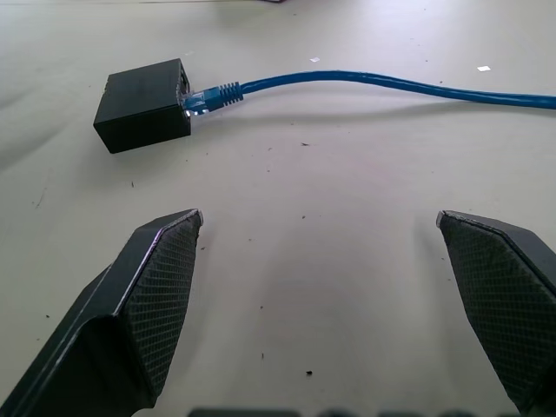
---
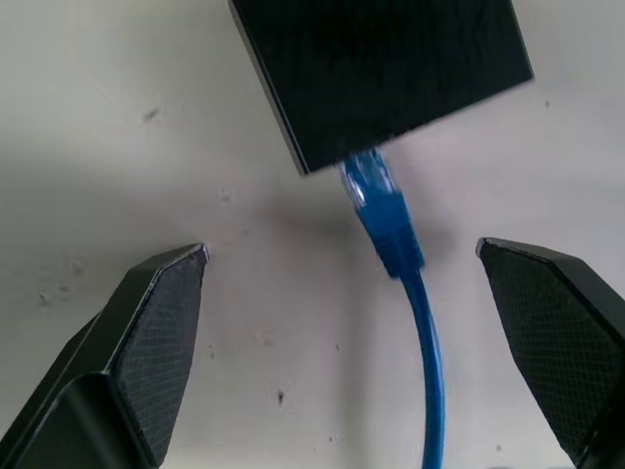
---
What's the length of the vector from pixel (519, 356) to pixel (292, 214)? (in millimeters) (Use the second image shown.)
Around 62 millimetres
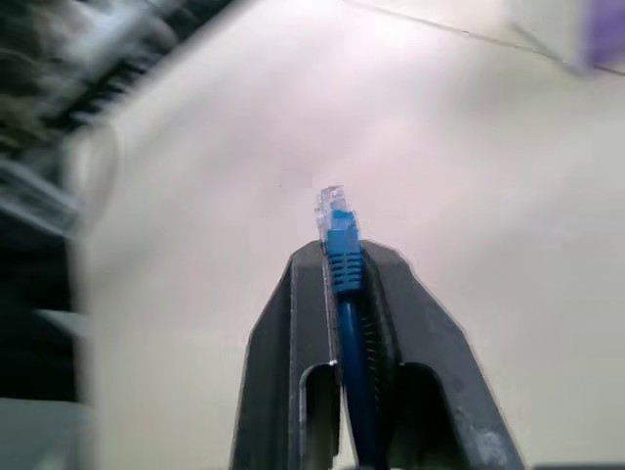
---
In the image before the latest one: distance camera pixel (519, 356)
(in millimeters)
Around 86 millimetres
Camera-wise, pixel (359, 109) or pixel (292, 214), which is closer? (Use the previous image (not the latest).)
Pixel (359, 109)
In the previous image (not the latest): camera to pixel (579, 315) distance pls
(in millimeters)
Around 67 millimetres
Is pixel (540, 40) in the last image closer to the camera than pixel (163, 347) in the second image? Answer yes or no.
No
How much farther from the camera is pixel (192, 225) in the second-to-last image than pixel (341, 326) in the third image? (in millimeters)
22 millimetres
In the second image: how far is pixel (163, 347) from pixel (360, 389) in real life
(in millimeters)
Around 60 millimetres
